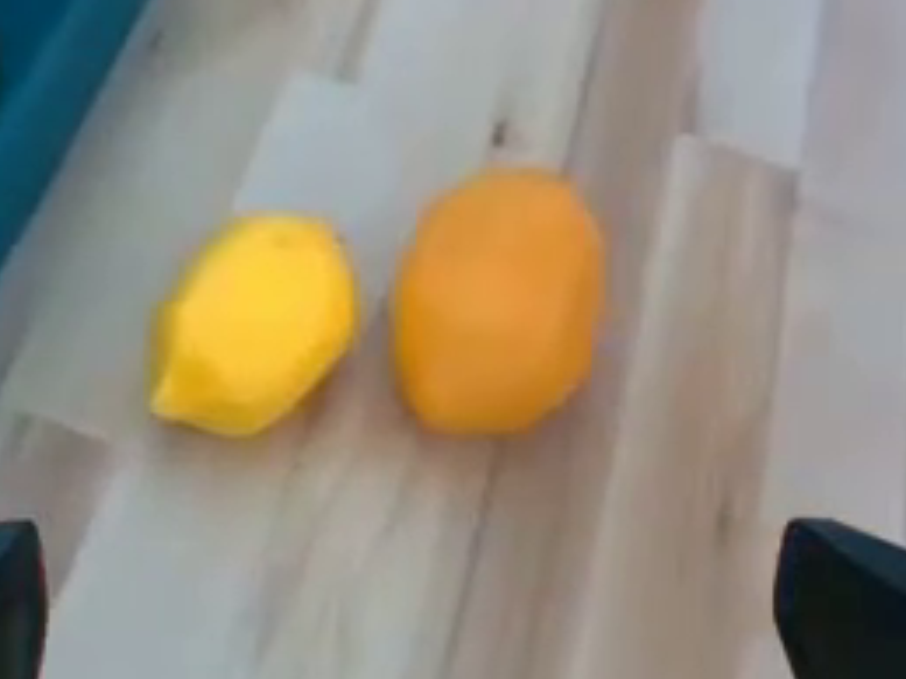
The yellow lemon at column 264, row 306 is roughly 4 centimeters across.
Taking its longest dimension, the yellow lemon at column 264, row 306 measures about 6 centimeters.
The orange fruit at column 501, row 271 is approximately 6 centimeters in width.
